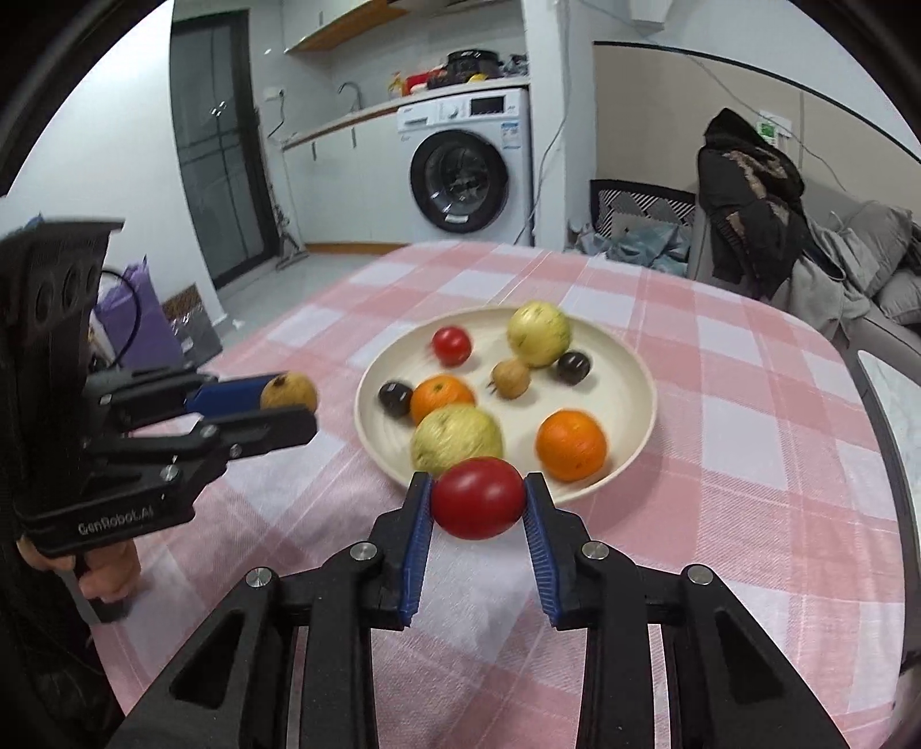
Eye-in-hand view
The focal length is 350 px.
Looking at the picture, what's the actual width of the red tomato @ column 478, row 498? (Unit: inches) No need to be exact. The physical width of the red tomato @ column 478, row 498 comes out to 1in.
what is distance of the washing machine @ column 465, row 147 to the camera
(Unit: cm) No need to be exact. From where the picture was taken, the washing machine @ column 465, row 147 is about 114cm away.
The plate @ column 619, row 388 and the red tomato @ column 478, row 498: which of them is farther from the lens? Checking the plate @ column 619, row 388 against the red tomato @ column 478, row 498, the farther from the camera turns out to be the plate.
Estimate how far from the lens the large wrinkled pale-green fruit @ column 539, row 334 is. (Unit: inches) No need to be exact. Along the camera's viewing axis, the large wrinkled pale-green fruit @ column 539, row 334 is 9in out.
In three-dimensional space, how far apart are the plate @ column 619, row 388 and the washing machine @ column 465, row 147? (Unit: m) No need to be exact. The straight-line distance between the plate @ column 619, row 388 and the washing machine @ column 465, row 147 is 1.34m.
